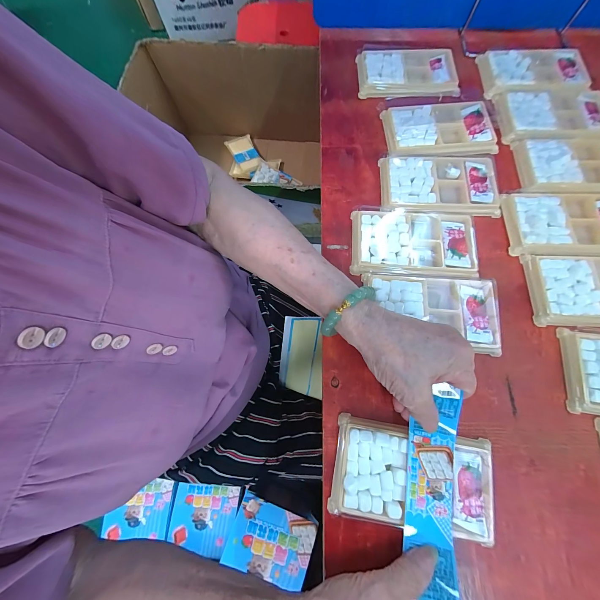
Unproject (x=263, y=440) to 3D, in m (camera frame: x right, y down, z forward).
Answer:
(-0.052, 0.199, 0.368)

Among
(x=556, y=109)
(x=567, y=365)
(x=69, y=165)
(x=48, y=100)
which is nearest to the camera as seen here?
(x=48, y=100)

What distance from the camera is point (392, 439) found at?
231 mm

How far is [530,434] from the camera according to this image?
0.241 meters

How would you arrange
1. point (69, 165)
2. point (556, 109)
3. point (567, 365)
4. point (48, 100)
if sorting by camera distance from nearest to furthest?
point (48, 100) < point (69, 165) < point (567, 365) < point (556, 109)

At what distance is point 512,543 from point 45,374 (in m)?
0.378

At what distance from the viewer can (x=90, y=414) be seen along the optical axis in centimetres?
18.7

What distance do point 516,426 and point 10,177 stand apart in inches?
16.17

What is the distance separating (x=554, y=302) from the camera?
0.268 metres

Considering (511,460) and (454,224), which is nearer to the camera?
(511,460)

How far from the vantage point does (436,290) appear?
0.275m

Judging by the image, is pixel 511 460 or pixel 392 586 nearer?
pixel 392 586

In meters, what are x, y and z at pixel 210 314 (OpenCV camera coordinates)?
(-0.090, 0.014, 0.259)

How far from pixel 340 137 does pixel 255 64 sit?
1.485 ft

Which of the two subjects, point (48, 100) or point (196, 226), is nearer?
point (48, 100)

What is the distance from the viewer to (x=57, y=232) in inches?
5.90

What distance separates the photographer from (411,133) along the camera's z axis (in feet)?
1.068

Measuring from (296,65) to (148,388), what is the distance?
727mm

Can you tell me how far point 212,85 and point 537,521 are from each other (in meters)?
0.959

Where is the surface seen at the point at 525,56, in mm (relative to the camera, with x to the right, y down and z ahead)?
(319, -345, 367)

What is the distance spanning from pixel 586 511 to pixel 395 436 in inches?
6.89

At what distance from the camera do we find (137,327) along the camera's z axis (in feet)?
0.678

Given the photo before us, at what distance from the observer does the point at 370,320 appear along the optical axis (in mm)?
196
